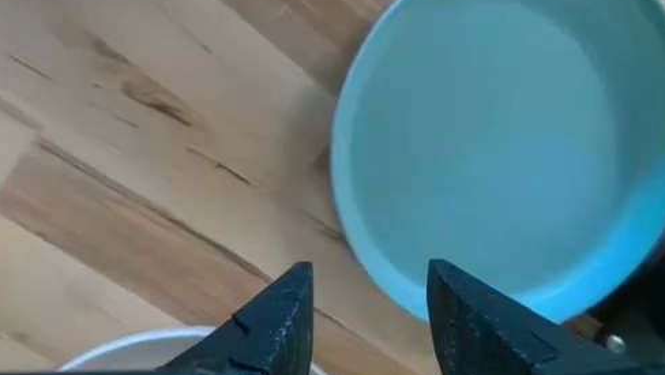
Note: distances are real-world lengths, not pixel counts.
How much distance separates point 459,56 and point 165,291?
18.3 cm

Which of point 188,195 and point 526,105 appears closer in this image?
point 188,195

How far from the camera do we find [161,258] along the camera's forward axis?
0.21m

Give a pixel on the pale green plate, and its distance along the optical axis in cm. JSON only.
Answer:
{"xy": [515, 135], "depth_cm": 23.0}

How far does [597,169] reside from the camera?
24.3cm

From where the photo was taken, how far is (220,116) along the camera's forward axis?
7.96 inches

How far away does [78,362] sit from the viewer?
202 millimetres

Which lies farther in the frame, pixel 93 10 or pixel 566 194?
pixel 566 194

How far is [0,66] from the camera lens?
0.600 ft

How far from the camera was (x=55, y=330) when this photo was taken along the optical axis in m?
0.21

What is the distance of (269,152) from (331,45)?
0.06 m

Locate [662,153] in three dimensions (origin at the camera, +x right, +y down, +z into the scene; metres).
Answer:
(0.176, -0.018, 0.234)

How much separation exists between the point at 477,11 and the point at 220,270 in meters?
0.18

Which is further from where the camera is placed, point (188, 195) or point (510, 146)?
point (510, 146)

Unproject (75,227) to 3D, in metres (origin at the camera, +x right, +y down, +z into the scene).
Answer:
(-0.117, 0.018, 0.200)

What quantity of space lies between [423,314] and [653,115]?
159 mm

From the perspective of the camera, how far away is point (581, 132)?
0.24 meters

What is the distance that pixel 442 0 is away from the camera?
0.663 feet
